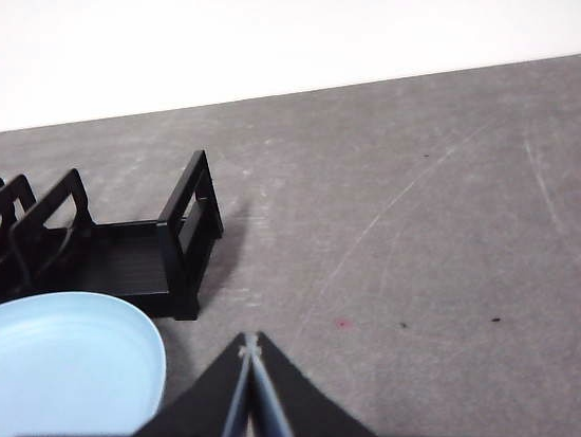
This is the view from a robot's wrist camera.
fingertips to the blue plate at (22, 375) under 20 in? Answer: yes
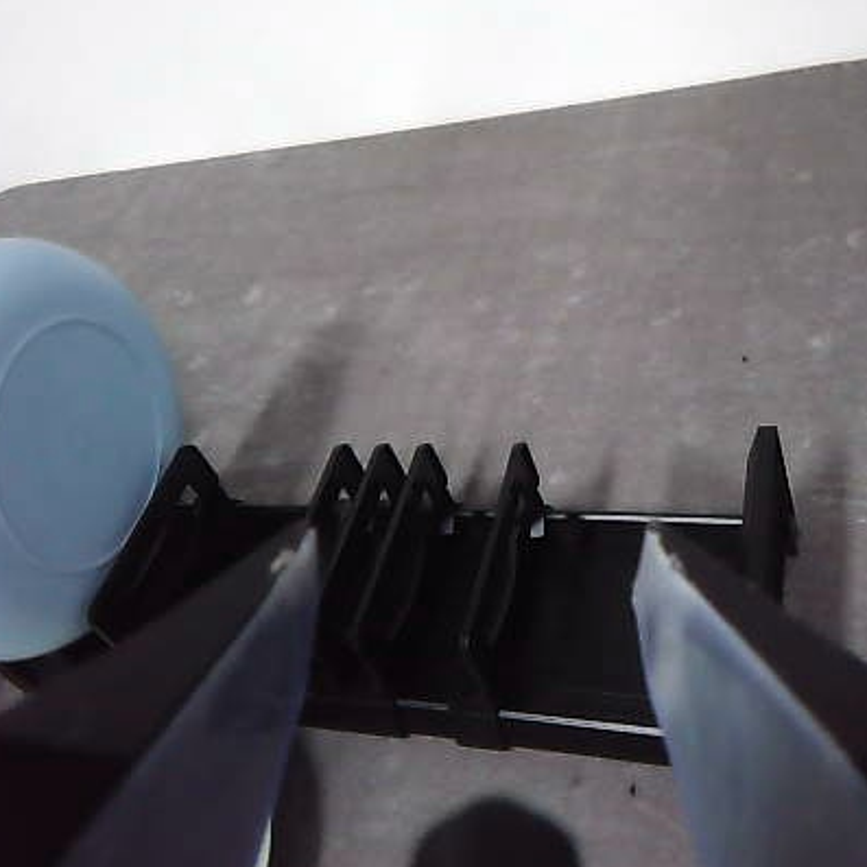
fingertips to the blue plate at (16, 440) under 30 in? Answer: yes
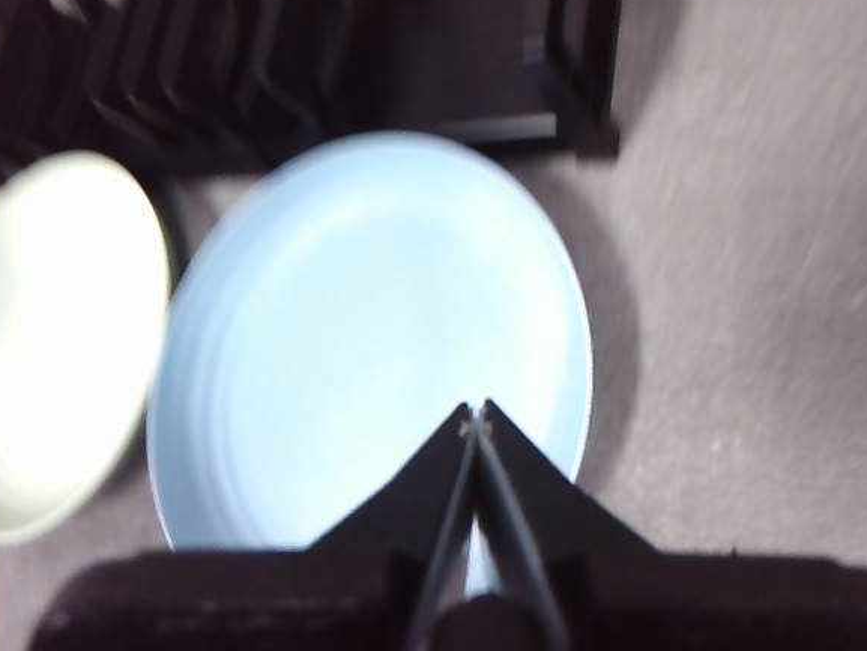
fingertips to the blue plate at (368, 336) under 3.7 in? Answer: no
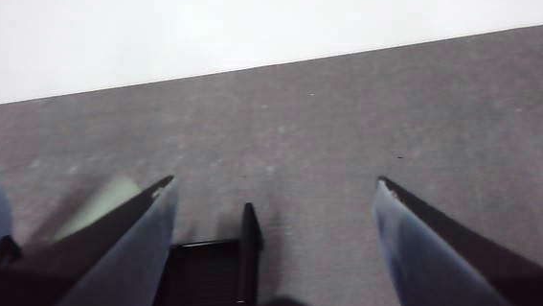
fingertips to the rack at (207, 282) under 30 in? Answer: yes
